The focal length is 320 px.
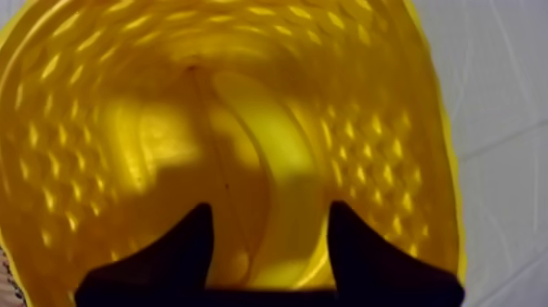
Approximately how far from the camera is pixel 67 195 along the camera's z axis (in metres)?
0.127

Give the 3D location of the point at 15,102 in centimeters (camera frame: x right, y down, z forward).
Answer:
(-11.1, -2.2, 9.5)

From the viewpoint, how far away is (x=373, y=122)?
0.162 m

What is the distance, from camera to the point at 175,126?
0.633 ft

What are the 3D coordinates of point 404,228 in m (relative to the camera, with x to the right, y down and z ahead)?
(0.064, 0.038, 0.154)

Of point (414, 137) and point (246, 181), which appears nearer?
point (414, 137)

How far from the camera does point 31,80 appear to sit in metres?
0.102

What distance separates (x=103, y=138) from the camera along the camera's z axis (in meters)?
0.170

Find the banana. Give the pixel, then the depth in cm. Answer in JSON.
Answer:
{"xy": [269, 155], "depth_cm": 20.5}

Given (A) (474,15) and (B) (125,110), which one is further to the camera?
(A) (474,15)

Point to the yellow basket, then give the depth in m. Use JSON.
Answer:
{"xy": [64, 122], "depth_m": 0.133}

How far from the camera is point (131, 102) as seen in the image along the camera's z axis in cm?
18.3

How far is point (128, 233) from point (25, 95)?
0.103m

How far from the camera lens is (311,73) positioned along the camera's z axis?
0.192m

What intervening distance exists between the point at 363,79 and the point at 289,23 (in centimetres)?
5.6

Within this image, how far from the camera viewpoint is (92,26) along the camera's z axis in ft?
0.388

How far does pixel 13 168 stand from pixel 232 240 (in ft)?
0.465

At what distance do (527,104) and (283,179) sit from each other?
0.909 feet

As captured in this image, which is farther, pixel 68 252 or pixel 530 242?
pixel 530 242
